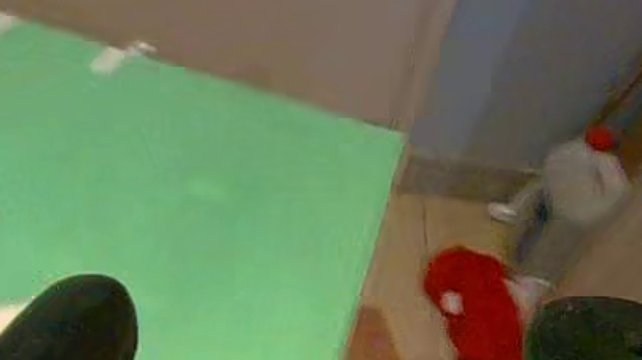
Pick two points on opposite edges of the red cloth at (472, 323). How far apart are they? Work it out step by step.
True span: about 11.5 cm
Edge pixels: (446, 335), (516, 305)
Span in pixels = sqrt((516 - 446)^2 + (335 - 305)^2) = 76 px
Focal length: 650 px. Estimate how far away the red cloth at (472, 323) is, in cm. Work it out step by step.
Depth = focal length * true span / span in pixels = 650 * 11.5 / 76 = 98.4 cm
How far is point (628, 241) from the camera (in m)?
0.782
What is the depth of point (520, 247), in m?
1.018
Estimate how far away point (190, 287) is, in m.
0.372
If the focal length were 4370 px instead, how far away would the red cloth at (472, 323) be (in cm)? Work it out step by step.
Depth = focal length * true span / span in pixels = 4370 * 11.5 / 76 = 661.2 cm
